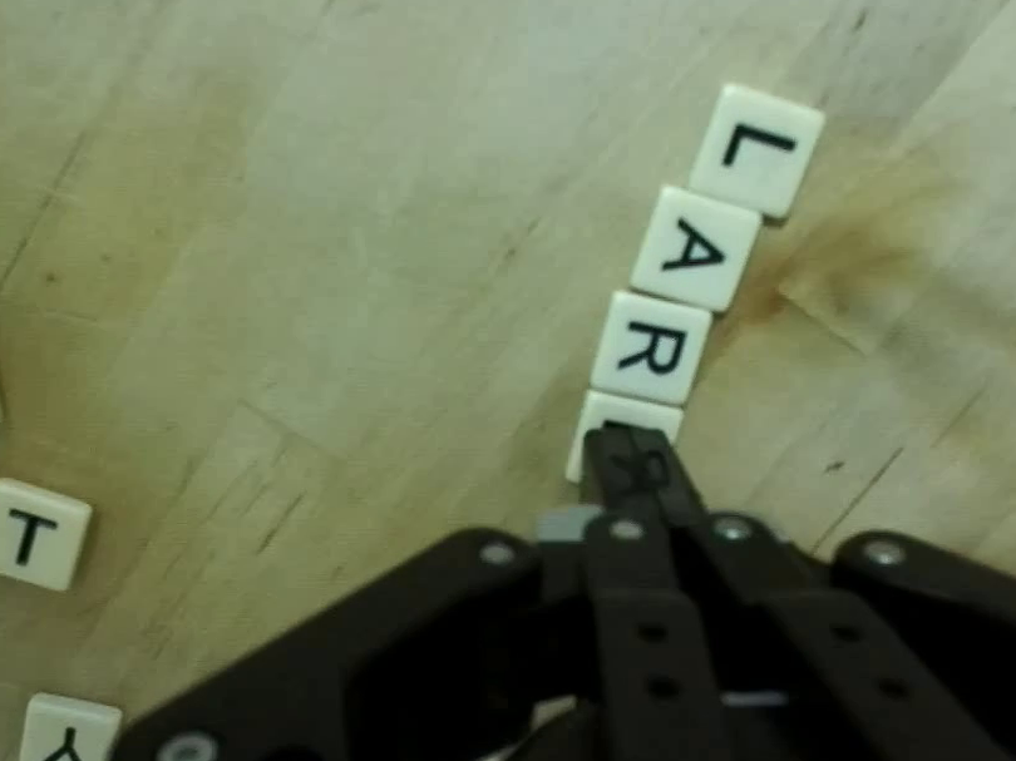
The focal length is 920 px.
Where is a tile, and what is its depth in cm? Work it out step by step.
Pixel: (763, 136)
Edge pixels: (737, 203), (776, 97)
Apparent size = √((776 − 737)² + (203 − 97)²) = 113 px
Real size ≈ 1.9 cm
Depth = focal length × real size ÷ apparent size = 920 × 1.9 ÷ 113 = 15.5 cm
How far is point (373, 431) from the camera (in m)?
0.177
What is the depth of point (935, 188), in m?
0.165
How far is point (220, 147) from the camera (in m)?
0.159
